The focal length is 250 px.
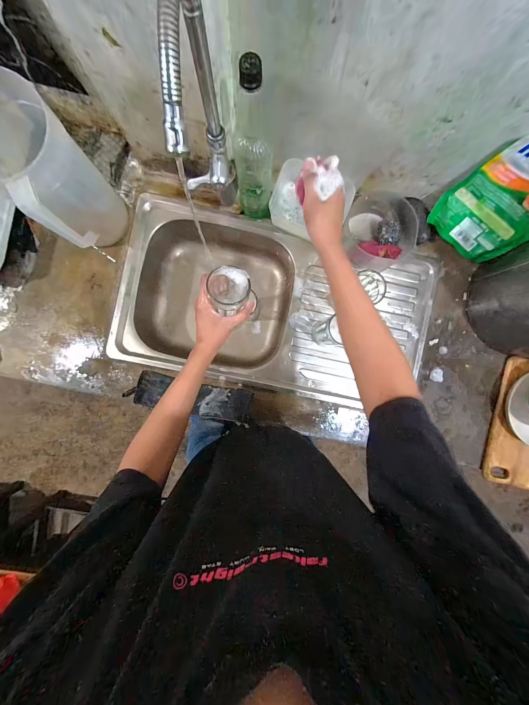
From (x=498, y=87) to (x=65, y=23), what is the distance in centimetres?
58.5

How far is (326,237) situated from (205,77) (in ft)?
0.722

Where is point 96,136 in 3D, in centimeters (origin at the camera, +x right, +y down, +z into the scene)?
(-38.4, -49.2, 56.0)

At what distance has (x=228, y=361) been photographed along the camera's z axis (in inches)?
27.36

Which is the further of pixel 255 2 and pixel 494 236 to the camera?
pixel 494 236

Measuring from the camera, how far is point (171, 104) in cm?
18.7

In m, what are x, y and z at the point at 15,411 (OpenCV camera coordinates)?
(-1.367, 0.325, 1.344)

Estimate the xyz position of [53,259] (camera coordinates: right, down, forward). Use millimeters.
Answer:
(-500, -221, 580)

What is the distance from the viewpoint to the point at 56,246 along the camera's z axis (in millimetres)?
575

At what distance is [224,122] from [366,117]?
0.816ft

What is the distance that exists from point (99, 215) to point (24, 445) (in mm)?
1520

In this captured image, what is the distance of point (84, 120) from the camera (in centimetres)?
56.5

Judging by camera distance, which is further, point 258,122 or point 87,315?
point 87,315

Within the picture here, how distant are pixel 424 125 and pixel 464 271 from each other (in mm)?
354

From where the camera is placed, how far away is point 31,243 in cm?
57.2

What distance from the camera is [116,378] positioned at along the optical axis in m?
0.585

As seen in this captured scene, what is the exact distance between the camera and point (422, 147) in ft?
1.502

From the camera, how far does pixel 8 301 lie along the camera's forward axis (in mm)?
575

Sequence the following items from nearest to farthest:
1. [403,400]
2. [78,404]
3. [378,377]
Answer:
[403,400], [378,377], [78,404]

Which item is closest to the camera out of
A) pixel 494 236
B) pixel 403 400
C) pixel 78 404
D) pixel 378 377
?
pixel 403 400

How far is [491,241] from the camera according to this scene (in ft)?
1.783

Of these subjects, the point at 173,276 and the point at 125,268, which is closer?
the point at 125,268

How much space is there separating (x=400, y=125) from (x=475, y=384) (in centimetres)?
59.2
